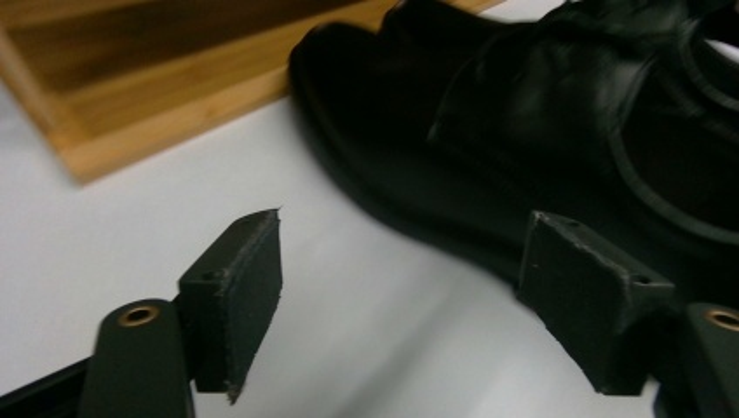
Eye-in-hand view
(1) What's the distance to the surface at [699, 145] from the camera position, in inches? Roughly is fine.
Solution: 6 inches or so.
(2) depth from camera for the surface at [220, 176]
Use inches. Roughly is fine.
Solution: Close to 9 inches.
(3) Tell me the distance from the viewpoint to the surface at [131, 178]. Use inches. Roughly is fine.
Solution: The depth is 8 inches.
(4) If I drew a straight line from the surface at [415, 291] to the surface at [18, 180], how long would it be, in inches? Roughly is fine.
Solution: Roughly 9 inches in a straight line.
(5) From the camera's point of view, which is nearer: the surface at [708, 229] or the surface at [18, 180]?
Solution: The closer one is the surface at [708, 229].
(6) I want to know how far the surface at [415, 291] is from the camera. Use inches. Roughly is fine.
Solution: Roughly 8 inches from the viewpoint.
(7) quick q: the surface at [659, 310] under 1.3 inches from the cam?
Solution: no
